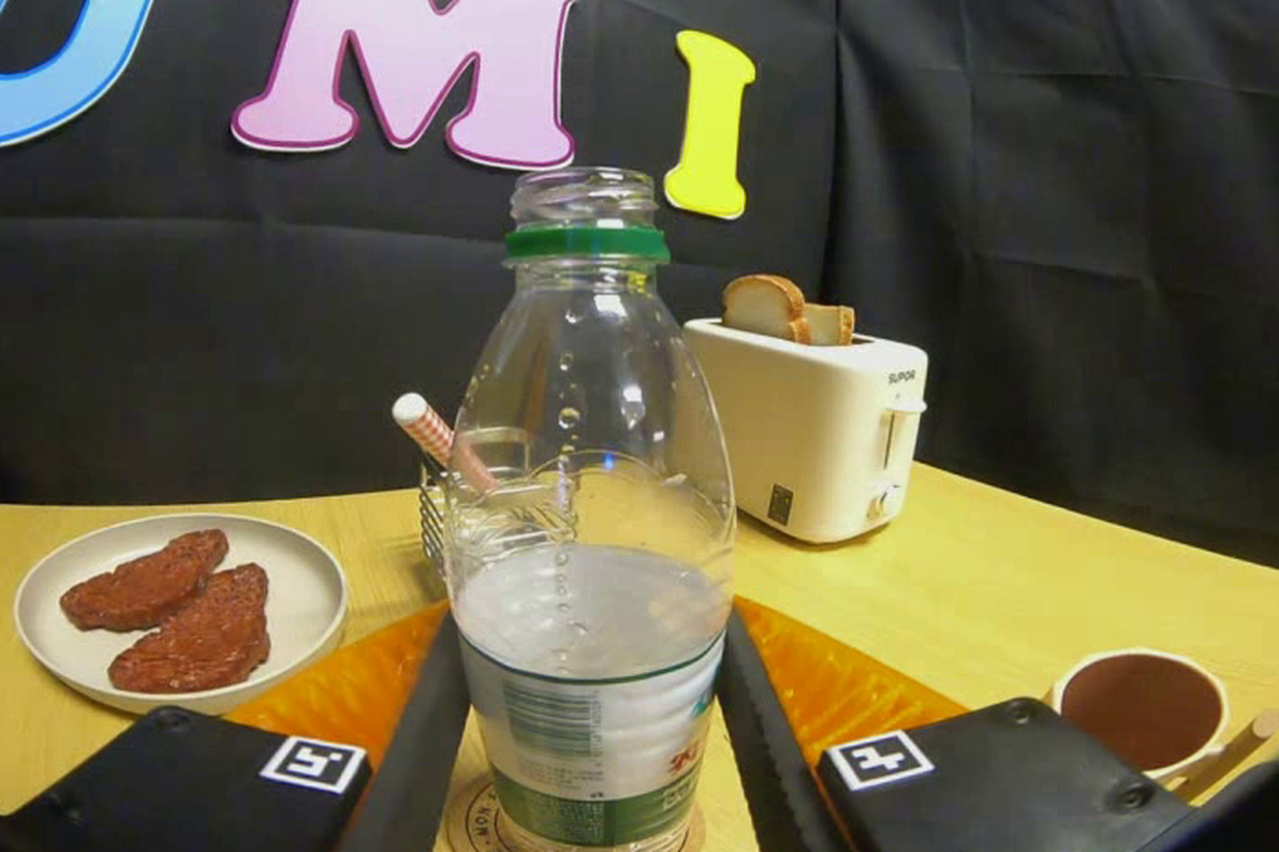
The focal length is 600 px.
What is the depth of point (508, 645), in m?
0.101
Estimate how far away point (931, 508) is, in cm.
47.8
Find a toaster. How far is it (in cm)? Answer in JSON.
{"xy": [819, 404], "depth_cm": 39.1}
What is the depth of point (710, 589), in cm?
10.8
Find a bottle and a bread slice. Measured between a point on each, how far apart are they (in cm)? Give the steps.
Bottle: pixel (592, 490), depth: about 10.1 cm
Bread slice: pixel (763, 297), depth: about 46.2 cm
Gap in the image plane: about 15.2 cm
Depth gap = 46.2 - 10.1 = 36.1 cm
Distance = sqrt(gap in the image plane^2 + depth gap^2) = sqrt(15.2^2 + 36.1^2) = 39.2 cm
